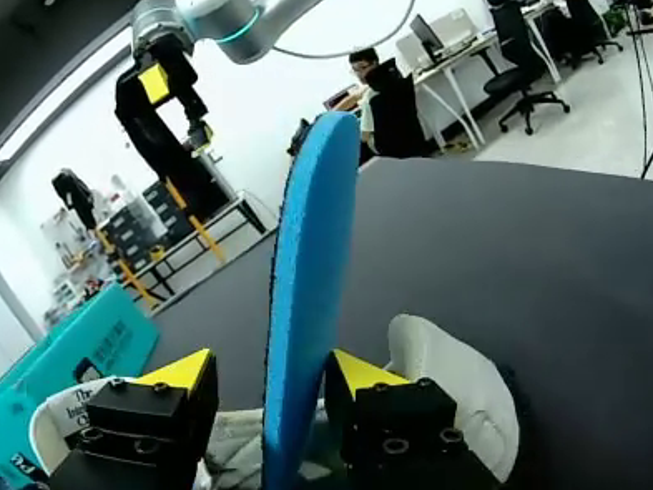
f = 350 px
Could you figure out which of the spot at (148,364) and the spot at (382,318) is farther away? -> The spot at (148,364).
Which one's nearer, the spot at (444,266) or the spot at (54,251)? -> The spot at (444,266).
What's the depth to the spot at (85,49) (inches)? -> ~86.5 inches.
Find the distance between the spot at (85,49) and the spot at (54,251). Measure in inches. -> ~83.7 inches.
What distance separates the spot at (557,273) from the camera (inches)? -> ~9.6 inches.
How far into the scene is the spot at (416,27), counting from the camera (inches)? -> ~106.4 inches.
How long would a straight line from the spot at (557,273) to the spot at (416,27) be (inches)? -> ~127.2 inches.
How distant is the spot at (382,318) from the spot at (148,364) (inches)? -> ~18.4 inches.
